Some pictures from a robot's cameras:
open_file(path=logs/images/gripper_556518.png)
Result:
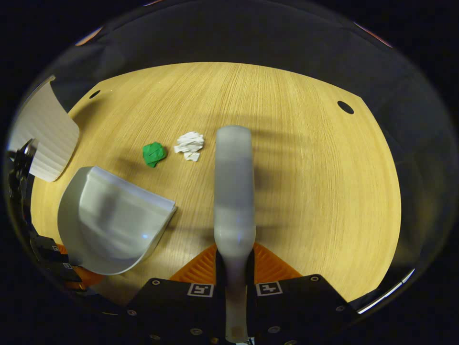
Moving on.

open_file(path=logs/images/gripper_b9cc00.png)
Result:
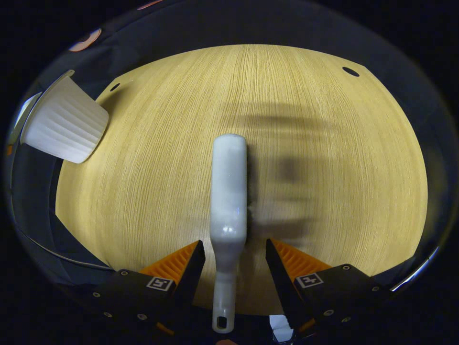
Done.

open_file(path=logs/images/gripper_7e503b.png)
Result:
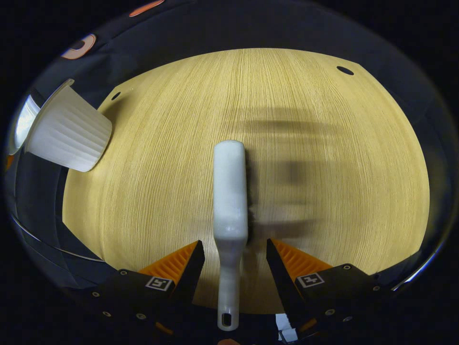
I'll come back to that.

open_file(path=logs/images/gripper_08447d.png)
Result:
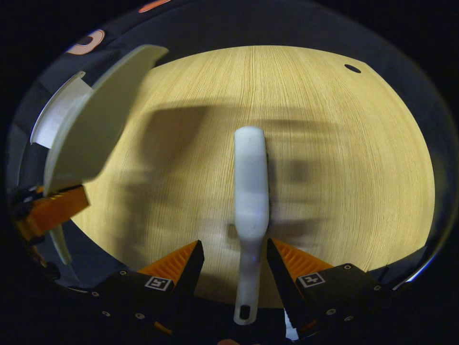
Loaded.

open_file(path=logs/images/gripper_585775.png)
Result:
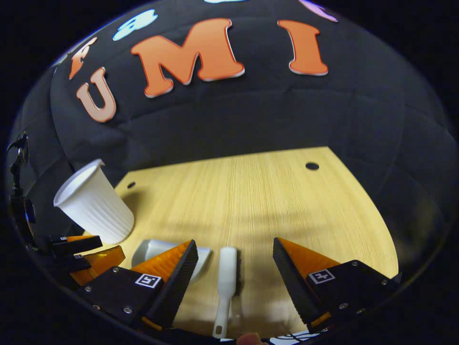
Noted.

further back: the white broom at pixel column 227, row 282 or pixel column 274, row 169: Pixel column 274, row 169.
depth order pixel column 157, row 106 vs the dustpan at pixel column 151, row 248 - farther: Pixel column 157, row 106.
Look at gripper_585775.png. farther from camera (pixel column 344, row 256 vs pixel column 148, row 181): Pixel column 148, row 181.
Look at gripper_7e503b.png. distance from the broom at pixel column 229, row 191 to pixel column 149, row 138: 204 mm.
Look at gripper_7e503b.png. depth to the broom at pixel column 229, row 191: 145 mm.
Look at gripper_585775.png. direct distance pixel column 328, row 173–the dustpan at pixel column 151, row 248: 619 mm.
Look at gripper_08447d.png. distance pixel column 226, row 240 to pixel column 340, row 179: 166 mm.
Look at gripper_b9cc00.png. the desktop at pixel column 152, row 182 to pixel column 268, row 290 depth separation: 71 mm.
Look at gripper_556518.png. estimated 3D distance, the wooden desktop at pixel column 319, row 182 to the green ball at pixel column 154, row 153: 259 mm.
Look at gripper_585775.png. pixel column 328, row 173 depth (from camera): 462 mm.
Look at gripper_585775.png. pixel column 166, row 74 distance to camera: 420 mm.
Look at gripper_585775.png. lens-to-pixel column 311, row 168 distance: 514 mm.
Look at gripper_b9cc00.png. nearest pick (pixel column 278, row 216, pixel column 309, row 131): Pixel column 278, row 216.
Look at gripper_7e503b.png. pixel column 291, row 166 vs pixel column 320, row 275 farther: Pixel column 291, row 166.
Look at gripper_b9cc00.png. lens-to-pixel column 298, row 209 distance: 155 mm.
